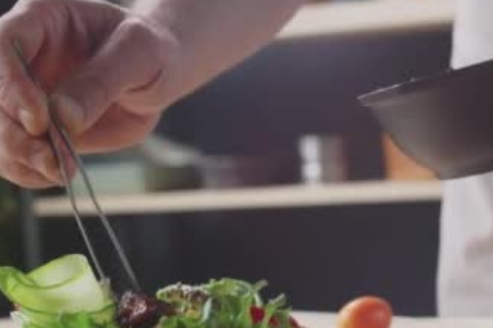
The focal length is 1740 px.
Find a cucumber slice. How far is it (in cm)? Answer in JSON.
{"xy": [56, 287], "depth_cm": 89.3}
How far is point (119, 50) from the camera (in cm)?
108.6
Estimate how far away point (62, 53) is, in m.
1.117
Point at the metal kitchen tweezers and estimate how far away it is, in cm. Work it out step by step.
Pixel: (83, 177)
Opposite edges: (16, 42), (139, 291)
Apparent size = √((139 - 16)² + (291 - 42)²) = 278 px
True size ≈ 16.7 cm
Depth = focal length · true size / apparent size = 1740 · 16.7 / 278 = 104.5 cm
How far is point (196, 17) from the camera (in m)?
1.195
